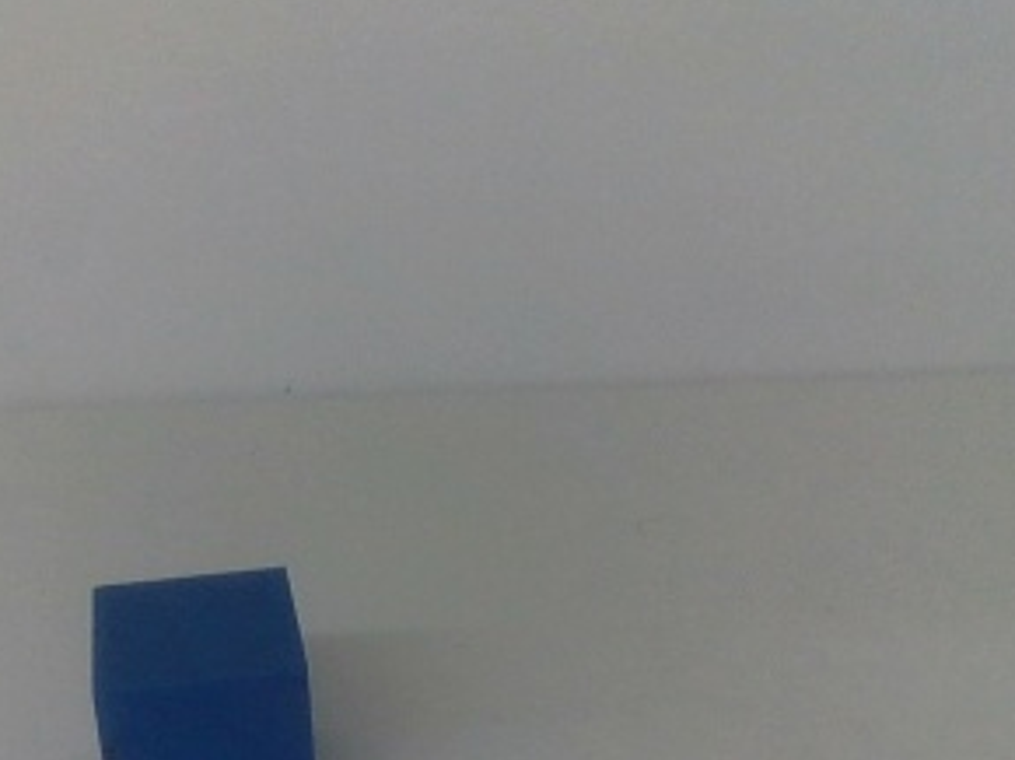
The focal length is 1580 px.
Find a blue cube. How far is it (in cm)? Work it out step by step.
Position in the image: (208, 712)
Edge pixels: (100, 726), (309, 703)
Size in the image = √((309 − 100)² + (726 − 703)²) = 210 px
True size ≈ 4.7 cm
Distance from the camera = focal length × true size / size in the image = 1580 × 4.7 / 210 = 35.4 cm
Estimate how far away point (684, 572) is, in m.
0.500
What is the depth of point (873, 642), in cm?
45.7
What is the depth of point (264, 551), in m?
0.528
